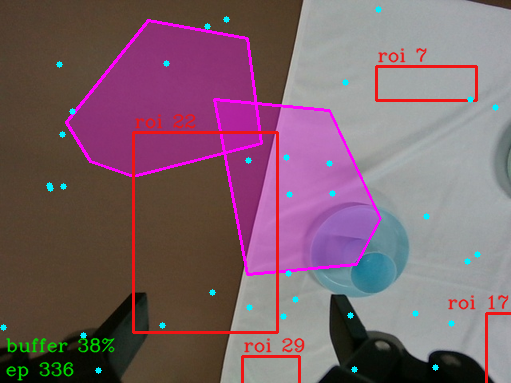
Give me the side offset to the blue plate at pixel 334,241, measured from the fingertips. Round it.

right by 15 cm

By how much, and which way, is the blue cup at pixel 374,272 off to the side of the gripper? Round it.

right by 21 cm

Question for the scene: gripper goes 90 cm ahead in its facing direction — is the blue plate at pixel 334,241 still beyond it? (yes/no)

no

